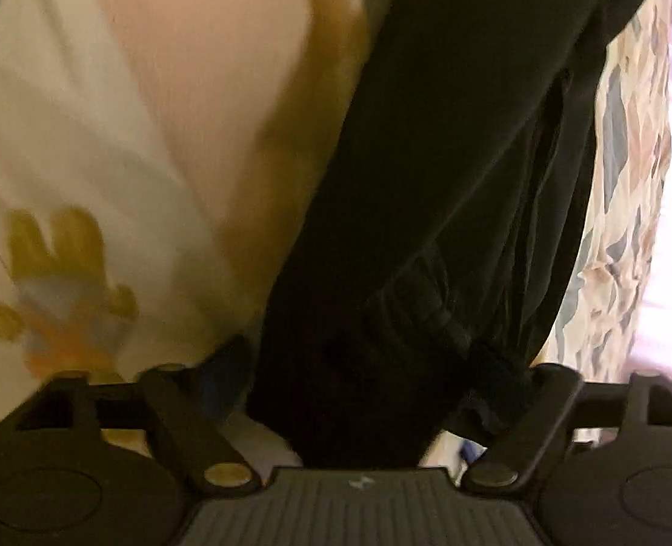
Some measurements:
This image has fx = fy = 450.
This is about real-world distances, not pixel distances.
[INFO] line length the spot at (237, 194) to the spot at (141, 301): 4.6 centimeters
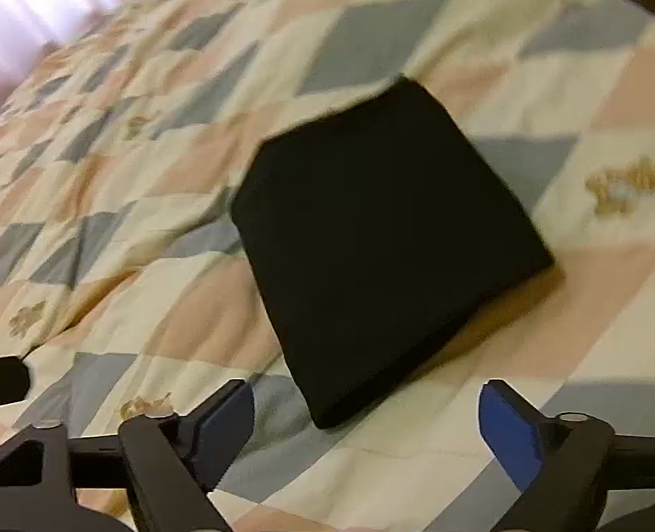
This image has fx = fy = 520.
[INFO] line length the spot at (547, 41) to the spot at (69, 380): 68.7 centimeters
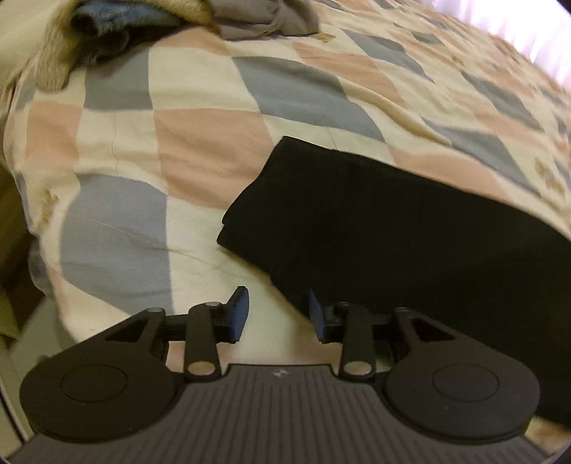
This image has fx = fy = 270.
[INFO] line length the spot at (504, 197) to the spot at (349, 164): 20.7 centimeters
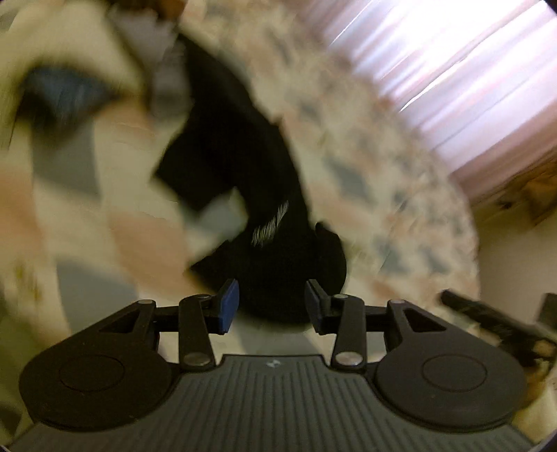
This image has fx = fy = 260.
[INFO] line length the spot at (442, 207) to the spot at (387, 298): 77.1 centimeters
